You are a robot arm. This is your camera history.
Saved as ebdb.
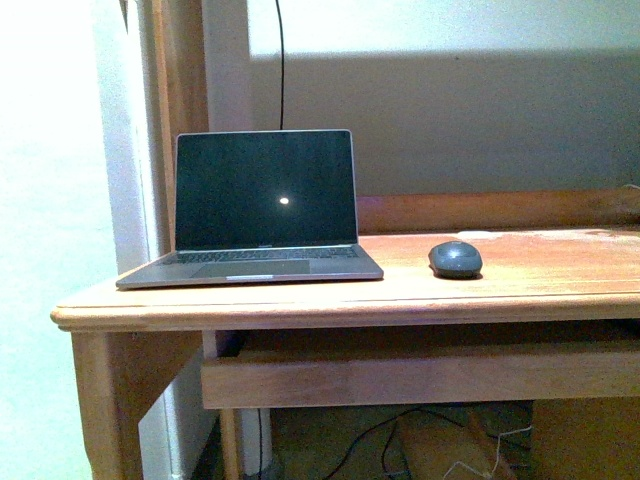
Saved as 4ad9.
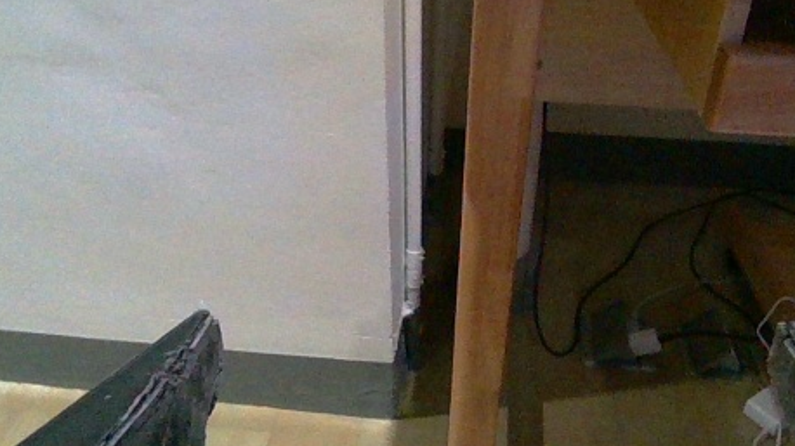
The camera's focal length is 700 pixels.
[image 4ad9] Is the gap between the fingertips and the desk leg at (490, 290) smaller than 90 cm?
Yep
